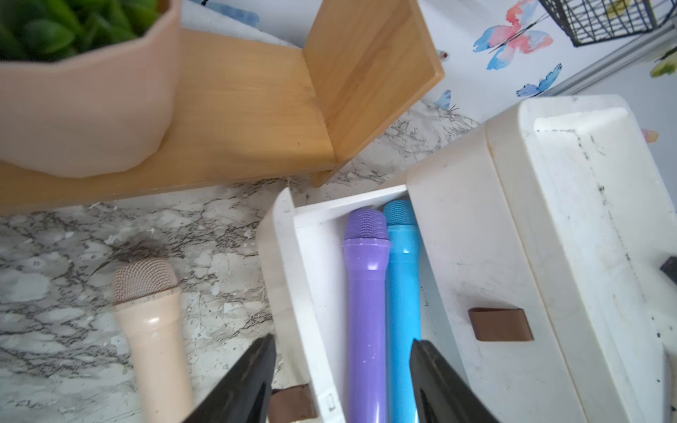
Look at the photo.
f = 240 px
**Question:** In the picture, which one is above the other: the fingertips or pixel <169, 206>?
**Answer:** pixel <169, 206>

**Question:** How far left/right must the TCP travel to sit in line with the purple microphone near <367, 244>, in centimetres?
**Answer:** right: 2.4 cm

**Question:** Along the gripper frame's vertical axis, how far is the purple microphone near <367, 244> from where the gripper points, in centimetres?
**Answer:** down: 3.3 cm

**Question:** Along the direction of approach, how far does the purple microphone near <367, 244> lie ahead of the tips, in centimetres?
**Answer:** about 12.2 cm

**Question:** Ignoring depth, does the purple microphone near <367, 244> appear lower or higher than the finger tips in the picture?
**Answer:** higher

